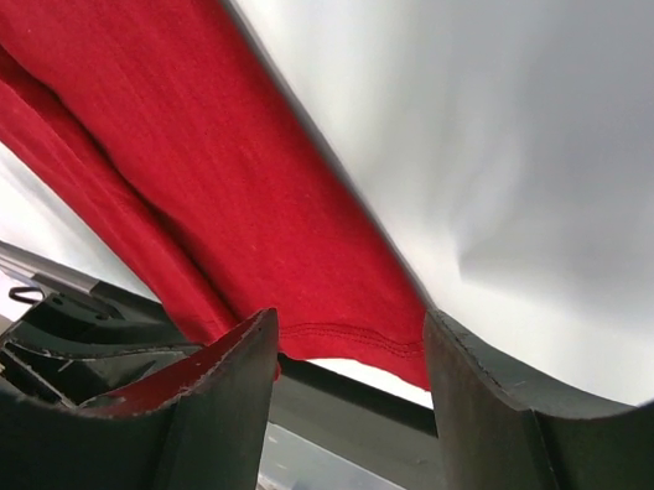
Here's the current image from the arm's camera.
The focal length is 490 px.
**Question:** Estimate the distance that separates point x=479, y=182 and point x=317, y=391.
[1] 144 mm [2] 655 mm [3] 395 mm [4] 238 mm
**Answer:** 4

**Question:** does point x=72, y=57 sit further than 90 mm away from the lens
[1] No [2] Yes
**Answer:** 2

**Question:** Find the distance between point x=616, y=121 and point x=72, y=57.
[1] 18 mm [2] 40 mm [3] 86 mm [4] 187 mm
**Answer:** 4

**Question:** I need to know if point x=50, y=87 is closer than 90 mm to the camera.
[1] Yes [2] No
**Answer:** 2

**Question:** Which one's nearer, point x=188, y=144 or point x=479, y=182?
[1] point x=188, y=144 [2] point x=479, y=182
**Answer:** 2

